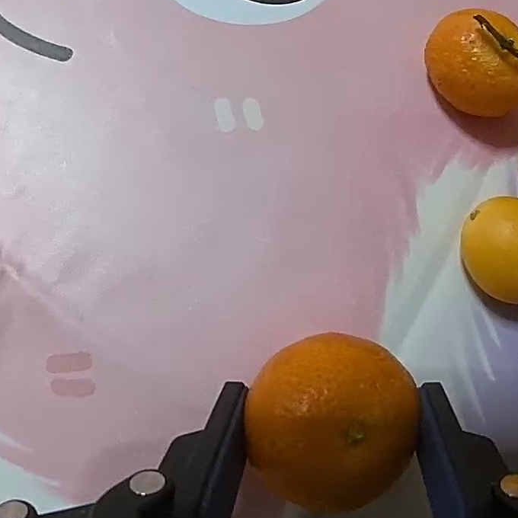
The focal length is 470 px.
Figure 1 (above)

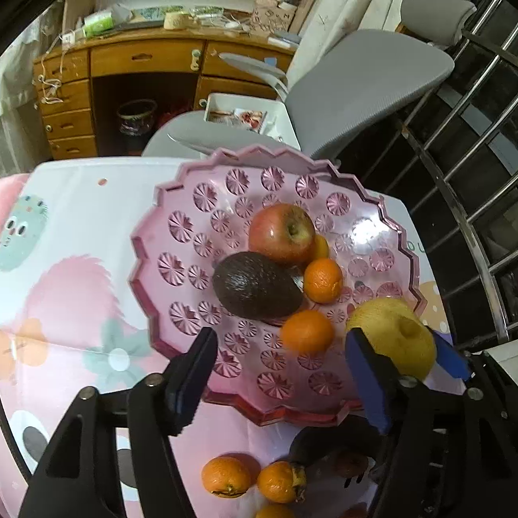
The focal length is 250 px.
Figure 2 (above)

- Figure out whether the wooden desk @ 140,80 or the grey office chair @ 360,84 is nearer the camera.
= grey office chair
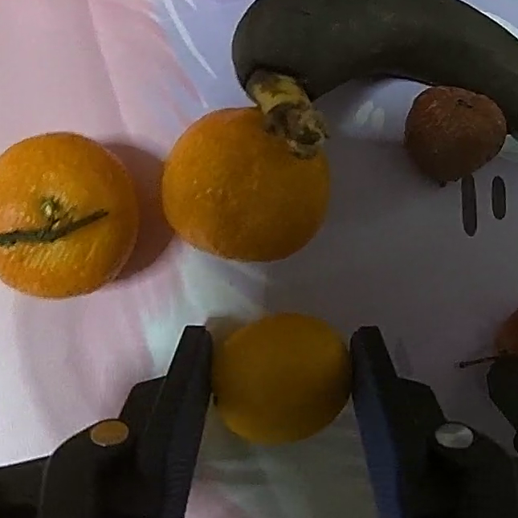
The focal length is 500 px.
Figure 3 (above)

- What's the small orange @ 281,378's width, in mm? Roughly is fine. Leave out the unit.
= 33
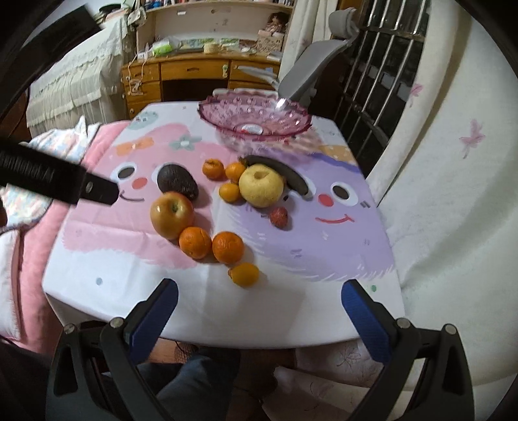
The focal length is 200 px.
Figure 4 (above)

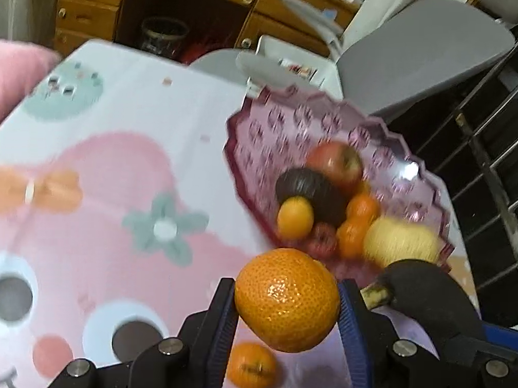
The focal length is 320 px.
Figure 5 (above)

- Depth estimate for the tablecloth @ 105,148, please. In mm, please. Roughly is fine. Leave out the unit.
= 282
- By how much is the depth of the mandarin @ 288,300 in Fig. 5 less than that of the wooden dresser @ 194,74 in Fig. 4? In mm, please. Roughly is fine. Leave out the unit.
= 888
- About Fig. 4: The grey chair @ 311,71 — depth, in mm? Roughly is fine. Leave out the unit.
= 548
